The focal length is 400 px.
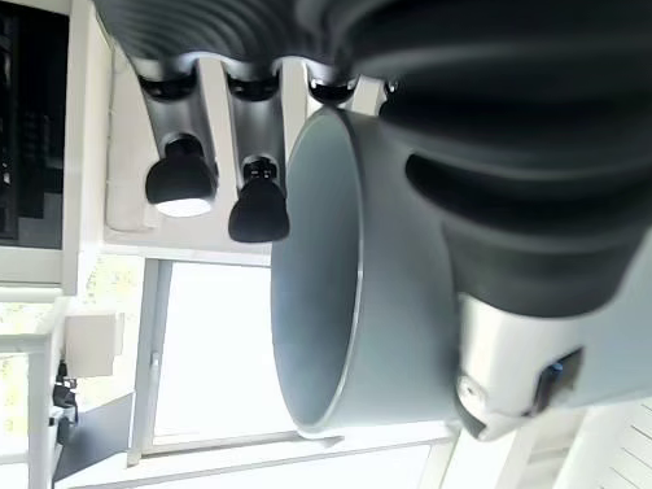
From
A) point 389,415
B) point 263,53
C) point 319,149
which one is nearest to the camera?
point 263,53

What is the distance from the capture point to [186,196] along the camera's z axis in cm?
12.4

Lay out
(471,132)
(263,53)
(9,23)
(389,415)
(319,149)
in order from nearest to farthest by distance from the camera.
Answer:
(471,132), (263,53), (389,415), (319,149), (9,23)

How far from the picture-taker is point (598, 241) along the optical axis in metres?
0.068

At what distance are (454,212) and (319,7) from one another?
0.140ft

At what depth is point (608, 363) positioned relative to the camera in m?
0.112

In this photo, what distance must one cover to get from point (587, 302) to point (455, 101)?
4.9cm

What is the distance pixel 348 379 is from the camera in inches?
4.21

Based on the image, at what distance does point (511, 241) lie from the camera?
0.237ft

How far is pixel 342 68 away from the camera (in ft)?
0.328

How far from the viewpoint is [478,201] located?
72 mm

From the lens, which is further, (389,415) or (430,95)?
(389,415)

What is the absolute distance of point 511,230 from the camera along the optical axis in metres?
0.070

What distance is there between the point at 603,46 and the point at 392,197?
57 millimetres

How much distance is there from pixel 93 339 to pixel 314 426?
132.8 cm

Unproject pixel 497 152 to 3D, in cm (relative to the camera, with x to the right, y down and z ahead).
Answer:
(2.6, -1.4, 6.2)

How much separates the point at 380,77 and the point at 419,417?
98 millimetres

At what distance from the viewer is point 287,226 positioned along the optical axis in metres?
0.129

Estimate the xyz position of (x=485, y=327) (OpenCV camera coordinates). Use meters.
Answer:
(0.037, 0.020, 0.094)

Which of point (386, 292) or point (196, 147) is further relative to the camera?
point (196, 147)

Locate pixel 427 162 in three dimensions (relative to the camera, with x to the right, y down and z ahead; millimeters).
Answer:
(19, -16, 79)
